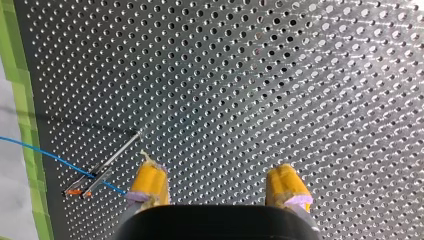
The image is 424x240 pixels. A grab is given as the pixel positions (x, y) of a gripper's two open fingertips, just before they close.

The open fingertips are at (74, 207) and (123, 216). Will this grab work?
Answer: No

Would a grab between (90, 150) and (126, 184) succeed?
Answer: No

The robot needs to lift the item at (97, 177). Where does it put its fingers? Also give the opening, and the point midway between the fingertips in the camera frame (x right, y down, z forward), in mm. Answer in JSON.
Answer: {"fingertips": [[88, 198], [89, 160]], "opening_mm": 62, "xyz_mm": [-159, 67, 388]}

